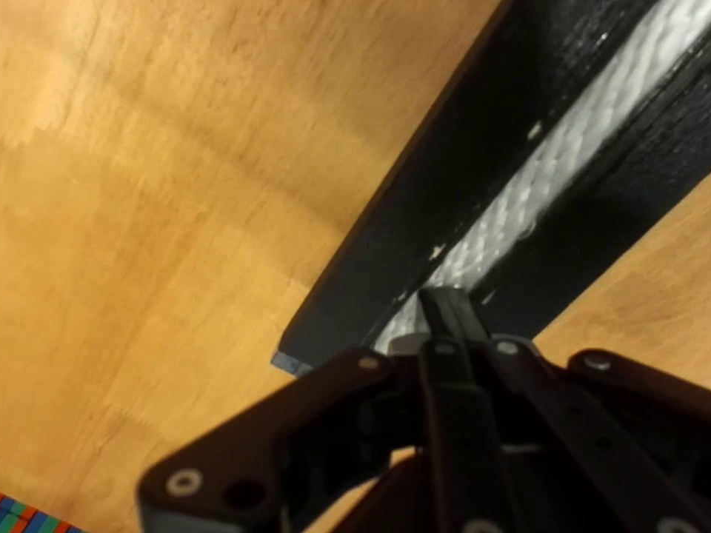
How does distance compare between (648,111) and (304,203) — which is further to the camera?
(304,203)

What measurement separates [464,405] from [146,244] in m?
0.188

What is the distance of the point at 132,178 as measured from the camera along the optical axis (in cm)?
22.6

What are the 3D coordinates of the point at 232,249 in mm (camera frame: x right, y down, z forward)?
(-55, -8, 240)

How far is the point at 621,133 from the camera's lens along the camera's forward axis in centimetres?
13.7

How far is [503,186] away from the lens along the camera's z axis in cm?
14.8

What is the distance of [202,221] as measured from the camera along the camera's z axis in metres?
0.234

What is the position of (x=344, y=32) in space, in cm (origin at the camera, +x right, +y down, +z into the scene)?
(-0.4, -7.9, 18.4)

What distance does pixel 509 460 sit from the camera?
9.2 cm

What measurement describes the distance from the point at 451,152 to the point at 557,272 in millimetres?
49

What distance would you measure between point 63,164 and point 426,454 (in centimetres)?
20.6

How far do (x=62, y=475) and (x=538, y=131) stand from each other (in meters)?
0.366

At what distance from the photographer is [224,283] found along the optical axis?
251mm

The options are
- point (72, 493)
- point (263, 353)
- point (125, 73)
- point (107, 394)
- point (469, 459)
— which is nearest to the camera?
point (469, 459)

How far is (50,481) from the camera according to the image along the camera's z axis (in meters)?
0.362

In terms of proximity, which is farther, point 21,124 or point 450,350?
point 21,124

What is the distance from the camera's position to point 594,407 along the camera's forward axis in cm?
9.9

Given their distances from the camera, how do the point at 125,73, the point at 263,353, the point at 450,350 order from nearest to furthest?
the point at 450,350, the point at 125,73, the point at 263,353

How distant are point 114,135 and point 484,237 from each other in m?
0.152

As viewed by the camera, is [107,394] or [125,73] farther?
[107,394]

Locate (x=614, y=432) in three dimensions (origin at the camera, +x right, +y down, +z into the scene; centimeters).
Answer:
(4.3, 2.8, 9.2)

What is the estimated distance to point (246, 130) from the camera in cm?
20.8

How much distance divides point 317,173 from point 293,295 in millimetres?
63
